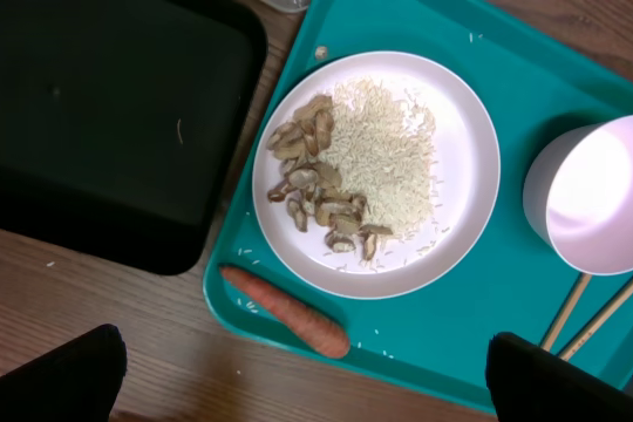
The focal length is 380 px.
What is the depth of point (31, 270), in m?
0.299
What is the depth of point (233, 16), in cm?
25.7
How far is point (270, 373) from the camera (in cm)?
34.6
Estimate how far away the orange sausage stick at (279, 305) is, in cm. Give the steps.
Real size ~ 12.4 cm
Opposite edges: (222, 267), (347, 351)
Apparent size = sqrt((347 - 222)**2 + (351 - 267)**2) = 151 px
Distance from the camera = focal length * real size / apparent size = 380 * 12.4 / 151 = 31.2 cm
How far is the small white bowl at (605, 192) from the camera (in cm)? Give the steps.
Real size ~ 11.7 cm
Opposite edges: (601, 124), (601, 274)
Apparent size = 274 - 124 = 150 px
Distance from the camera = focal length * real size / apparent size = 380 * 11.7 / 150 = 29.6 cm
